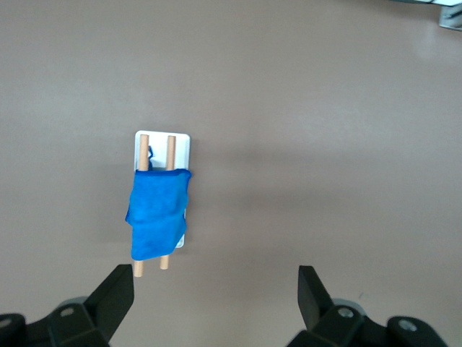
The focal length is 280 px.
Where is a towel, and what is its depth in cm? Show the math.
Position in the image: (159, 193)
Edge pixels: (152, 257), (160, 171)
Size in pixels = √((160 - 152)² + (257 - 171)²) = 86 px
Real size ≈ 15.0 cm
Depth = focal length × real size / size in pixels = 280 × 15.0 / 86 = 48.8 cm
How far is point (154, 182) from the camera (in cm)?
45.4
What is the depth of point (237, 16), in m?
0.558
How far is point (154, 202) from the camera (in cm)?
46.1
